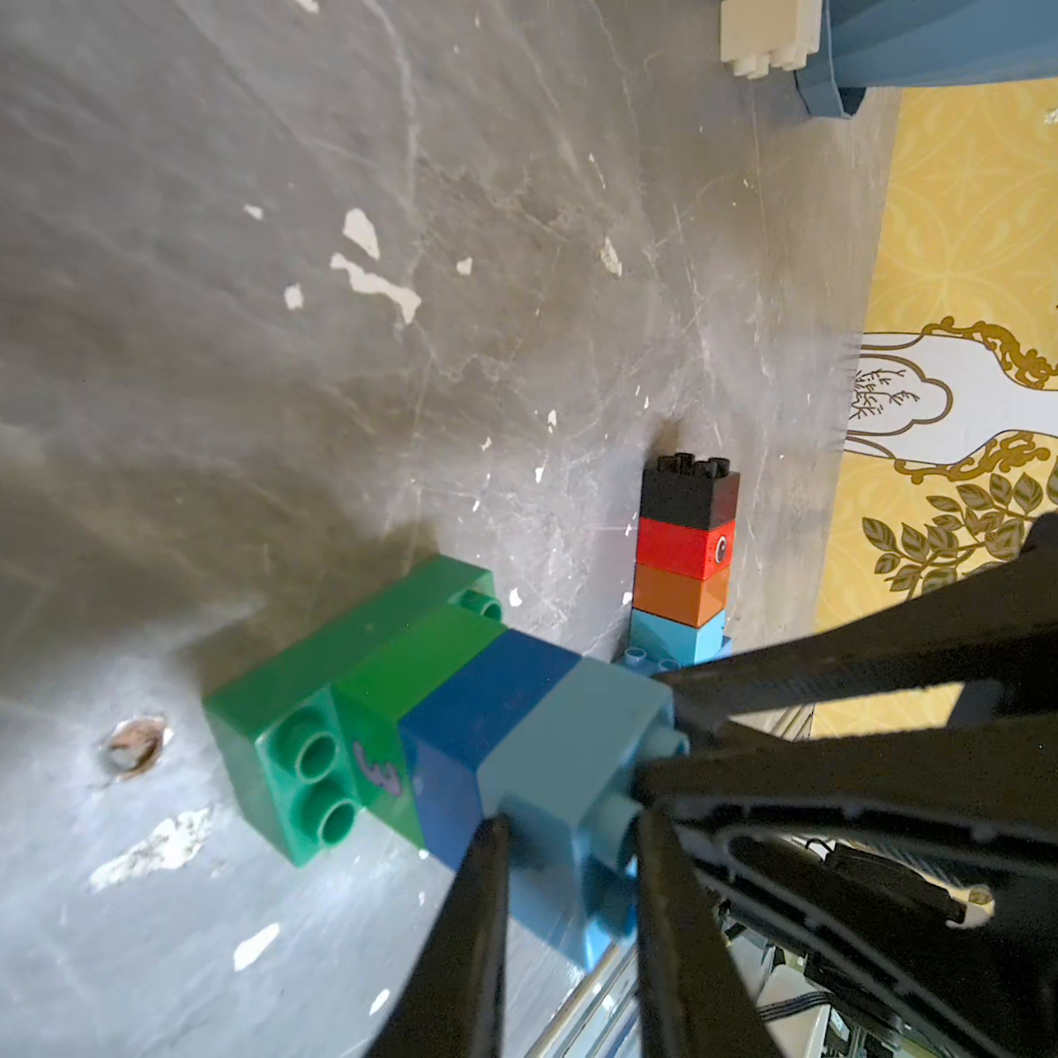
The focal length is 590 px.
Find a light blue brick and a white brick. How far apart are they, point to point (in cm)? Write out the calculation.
Light blue brick: at (566, 733), depth ≈ 10.0 cm
White brick: at (772, 36), depth ≈ 23.5 cm
Difference across the image ≈ 22.9 cm
Depth difference = 23.5 - 10.0 = 13.5 cm
Distance = √(difference across the image² + depth difference²) = √(22.9² + 13.5²) = 26.6 cm
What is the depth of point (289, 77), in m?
0.108
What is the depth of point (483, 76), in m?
0.144
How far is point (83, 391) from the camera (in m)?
0.091
